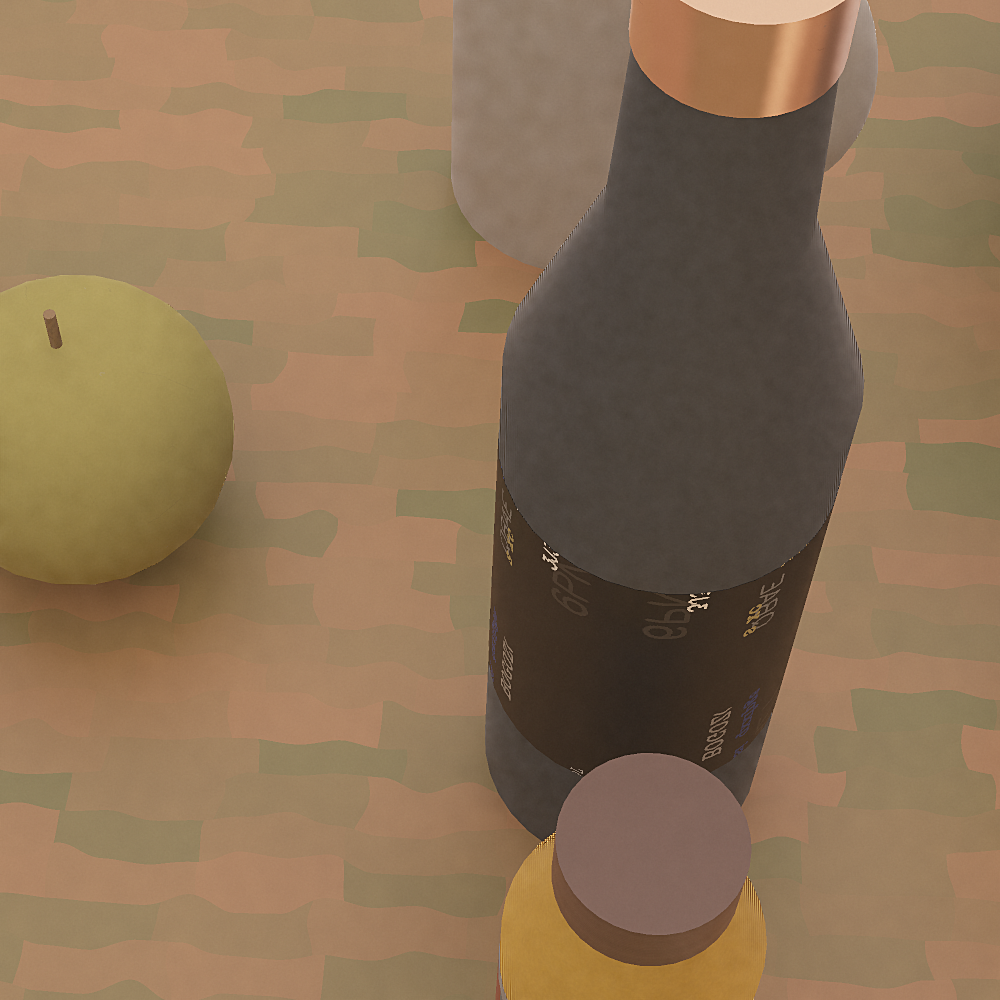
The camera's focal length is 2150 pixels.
<question>Tell me which of the bottle at column 674, row 414 and pixel column 757, row 871 sits nearer to the lens. Reply in plain English.</question>
<answer>Should be the bottle at column 674, row 414.</answer>
<question>How much distance separates the camera from pixel column 13, row 423? Reply in plain English.</question>
<answer>I'd say 17.4 inches.</answer>
<question>Depth to pixel column 555, row 243, please. Reply in plain English.</question>
<answer>I'd estimate 21.0 inches.</answer>
<question>Give me the direct distance from pixel column 138, row 507 to pixel column 679, row 971. Reply in plain English.</question>
<answer>About 6.7 inches.</answer>
<question>distance from camera to pixel column 863, row 47? Reply in plain English.</question>
<answer>Around 18.8 inches.</answer>
